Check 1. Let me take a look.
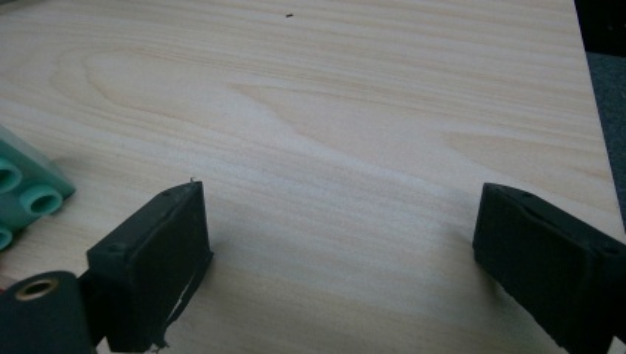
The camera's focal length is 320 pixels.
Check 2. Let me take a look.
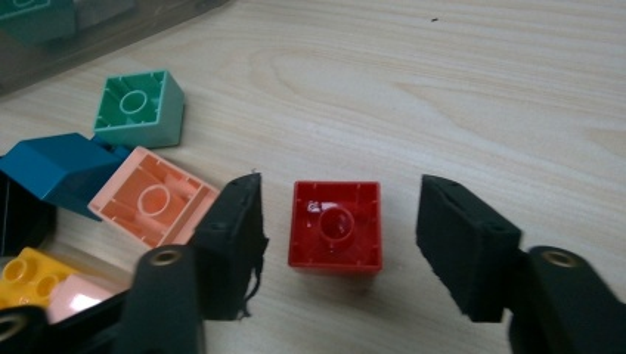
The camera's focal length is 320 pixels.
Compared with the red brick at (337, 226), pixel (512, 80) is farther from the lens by 2.0 inches.
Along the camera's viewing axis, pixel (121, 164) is 5.7 inches out.
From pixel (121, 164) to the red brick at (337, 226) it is 4.1 inches.
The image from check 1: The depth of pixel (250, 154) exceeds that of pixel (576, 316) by 2.2 inches.
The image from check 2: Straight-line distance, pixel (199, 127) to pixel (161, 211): 2.2 inches.
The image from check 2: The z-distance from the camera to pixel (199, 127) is 6.5 inches.
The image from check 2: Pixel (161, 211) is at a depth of 4.9 inches.
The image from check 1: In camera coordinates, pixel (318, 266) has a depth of 3.9 inches.
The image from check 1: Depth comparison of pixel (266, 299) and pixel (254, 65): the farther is pixel (254, 65).
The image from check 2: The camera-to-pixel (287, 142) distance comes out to 6.2 inches.
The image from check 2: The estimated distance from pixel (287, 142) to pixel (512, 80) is 4.6 inches.
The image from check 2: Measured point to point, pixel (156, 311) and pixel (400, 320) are 3.7 inches apart.
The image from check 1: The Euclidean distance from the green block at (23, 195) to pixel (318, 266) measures 3.6 inches.
